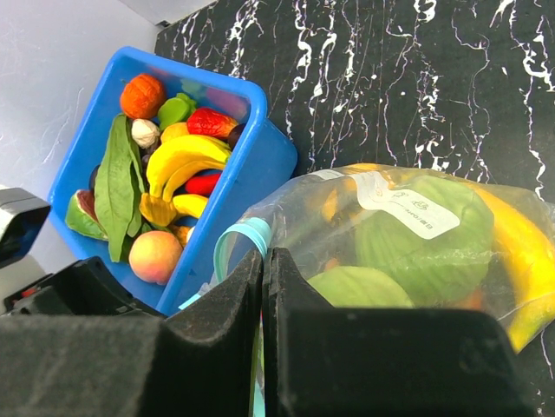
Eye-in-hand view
**Question:** Would you say pixel x=27, y=119 is behind pixel x=209, y=325, depth-wise, from the camera's view?
**Answer:** Yep

**Question:** What distance is there between pixel x=62, y=126 and pixel x=27, y=119?
**Answer:** Around 2.1 inches

**Question:** Tell me the distance between the camera and pixel x=237, y=178.
**Answer:** Around 15.9 inches

**Question:** pixel x=77, y=108 further from lens than pixel x=320, y=146
**Answer:** Yep

**Question:** distance pixel x=237, y=178 and pixel x=320, y=146
**Answer:** Around 5.2 inches

**Question:** Answer this for the image: pixel x=62, y=126 closer to the camera than pixel x=229, y=354?
**Answer:** Nope

**Question:** Give an estimate of the distance between pixel x=209, y=325 and pixel x=229, y=354.
**Answer:** Around 0.4 inches

